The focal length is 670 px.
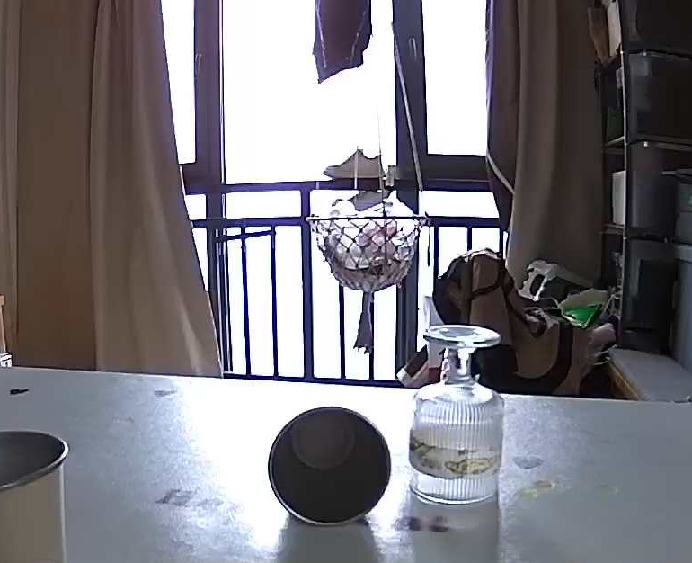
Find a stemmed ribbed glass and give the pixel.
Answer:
[456, 431]

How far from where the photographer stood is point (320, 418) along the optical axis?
0.443m

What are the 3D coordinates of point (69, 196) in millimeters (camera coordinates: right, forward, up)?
(-1218, 2805, 415)

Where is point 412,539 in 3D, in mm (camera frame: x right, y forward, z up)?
(46, 419, -169)

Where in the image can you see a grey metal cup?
[328, 464]

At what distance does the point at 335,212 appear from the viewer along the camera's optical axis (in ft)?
6.951

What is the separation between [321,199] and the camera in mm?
2826

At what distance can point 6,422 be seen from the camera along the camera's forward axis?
0.650 meters

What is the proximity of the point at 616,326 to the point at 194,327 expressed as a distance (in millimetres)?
1711

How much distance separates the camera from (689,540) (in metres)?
0.397

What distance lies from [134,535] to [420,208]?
2.420m

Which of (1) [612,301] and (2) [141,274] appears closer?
(1) [612,301]

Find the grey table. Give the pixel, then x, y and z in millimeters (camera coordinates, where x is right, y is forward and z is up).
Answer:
(189,467), at (-134, 542, -156)

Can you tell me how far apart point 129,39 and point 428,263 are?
161.5 centimetres

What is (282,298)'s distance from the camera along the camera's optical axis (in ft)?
9.493

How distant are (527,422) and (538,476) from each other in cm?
14.4

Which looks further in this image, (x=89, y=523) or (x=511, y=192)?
(x=511, y=192)

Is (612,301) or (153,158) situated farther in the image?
(153,158)

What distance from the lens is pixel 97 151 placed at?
2.725m

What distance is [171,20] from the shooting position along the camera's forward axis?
2.871 m
